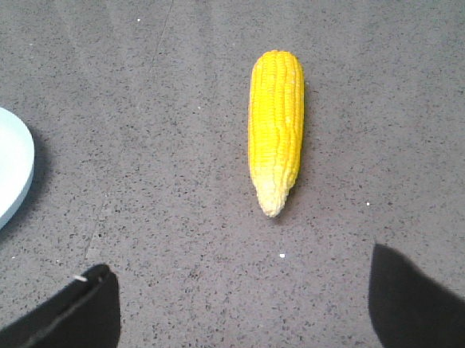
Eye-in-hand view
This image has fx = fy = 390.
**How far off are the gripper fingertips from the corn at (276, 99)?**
24.7 centimetres in a straight line.

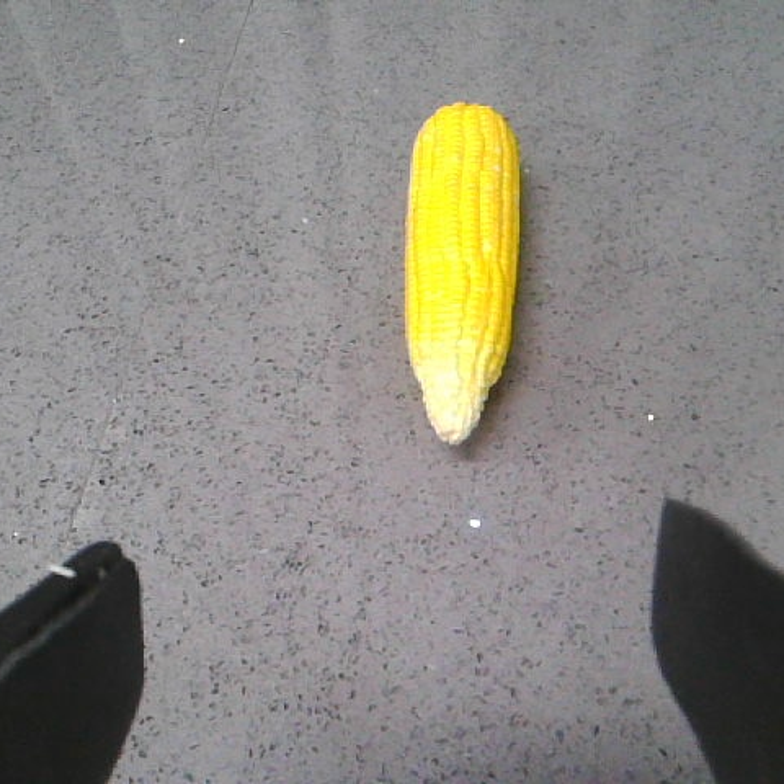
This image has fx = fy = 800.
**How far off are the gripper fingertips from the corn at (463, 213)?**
24.3 centimetres in a straight line.

